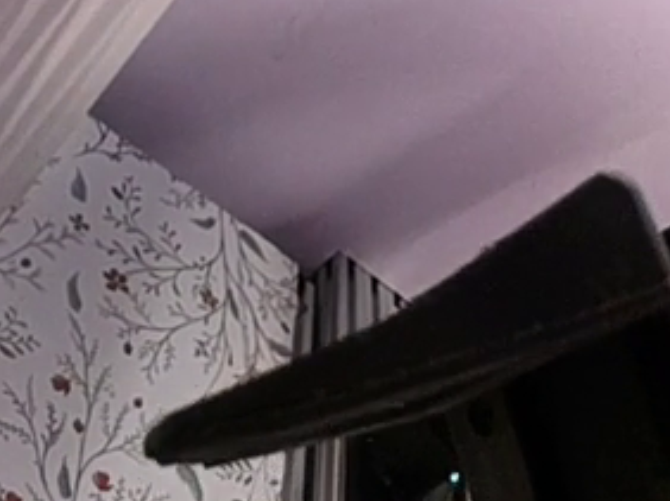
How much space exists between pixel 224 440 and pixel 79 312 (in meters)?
0.369

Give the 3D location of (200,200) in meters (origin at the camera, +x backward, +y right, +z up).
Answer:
(-0.614, -0.102, 0.039)

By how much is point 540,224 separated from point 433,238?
0.607 m

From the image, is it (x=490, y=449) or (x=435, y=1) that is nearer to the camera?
(x=490, y=449)

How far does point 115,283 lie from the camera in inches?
19.10

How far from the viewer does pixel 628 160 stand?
0.663 meters

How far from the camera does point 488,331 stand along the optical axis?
108mm

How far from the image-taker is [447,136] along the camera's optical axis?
2.129 feet

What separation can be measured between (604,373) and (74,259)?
0.391 metres

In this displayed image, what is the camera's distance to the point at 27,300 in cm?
42.2

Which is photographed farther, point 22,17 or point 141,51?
point 141,51

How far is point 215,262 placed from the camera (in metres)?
0.576

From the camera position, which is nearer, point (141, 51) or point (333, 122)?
point (141, 51)

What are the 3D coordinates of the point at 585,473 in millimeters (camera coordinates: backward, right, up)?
(-142, 47, -40)

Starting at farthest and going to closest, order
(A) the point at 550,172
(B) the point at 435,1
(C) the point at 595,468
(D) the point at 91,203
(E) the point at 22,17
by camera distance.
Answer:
(A) the point at 550,172 → (B) the point at 435,1 → (D) the point at 91,203 → (E) the point at 22,17 → (C) the point at 595,468

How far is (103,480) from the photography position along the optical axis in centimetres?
38.4

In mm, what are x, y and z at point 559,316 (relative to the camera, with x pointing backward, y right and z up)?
(-109, 31, -9)

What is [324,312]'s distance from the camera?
2.170 feet

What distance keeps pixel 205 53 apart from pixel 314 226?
18.4 centimetres

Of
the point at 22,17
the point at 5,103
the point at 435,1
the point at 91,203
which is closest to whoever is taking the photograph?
the point at 22,17

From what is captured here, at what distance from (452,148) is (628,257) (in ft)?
1.812

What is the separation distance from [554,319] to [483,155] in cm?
56.6

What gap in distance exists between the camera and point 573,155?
2.162 feet
